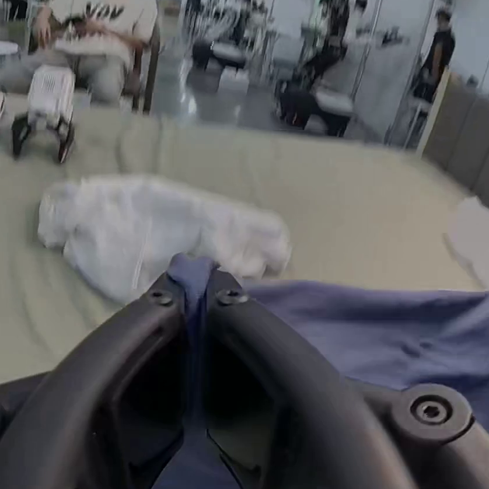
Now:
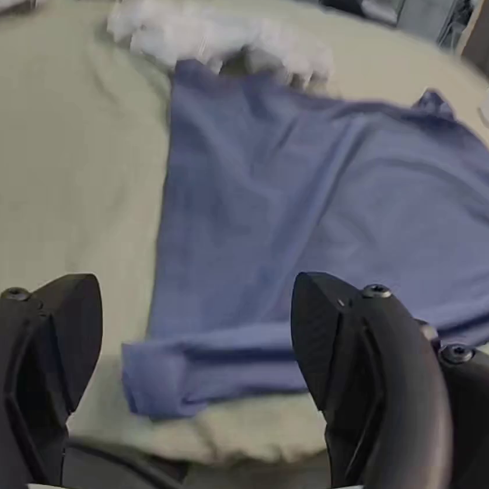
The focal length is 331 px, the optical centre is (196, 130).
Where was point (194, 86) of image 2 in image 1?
hidden
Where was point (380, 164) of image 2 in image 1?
hidden
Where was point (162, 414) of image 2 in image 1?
out of view
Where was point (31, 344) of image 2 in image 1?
on the gripper
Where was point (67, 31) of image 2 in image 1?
out of view
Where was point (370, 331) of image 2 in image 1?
on the gripper
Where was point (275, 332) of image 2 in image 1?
out of view
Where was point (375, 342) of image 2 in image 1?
on the gripper
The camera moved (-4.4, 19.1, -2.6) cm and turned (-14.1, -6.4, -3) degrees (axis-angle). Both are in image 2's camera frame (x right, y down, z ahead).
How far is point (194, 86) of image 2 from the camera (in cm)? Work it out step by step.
Match in image 1: hidden, so can't triangulate
Estimated depth ≈ 43.0 cm
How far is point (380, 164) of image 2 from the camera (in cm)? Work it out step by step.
Match in image 1: hidden, so can't triangulate
Estimated depth ≈ 39.2 cm
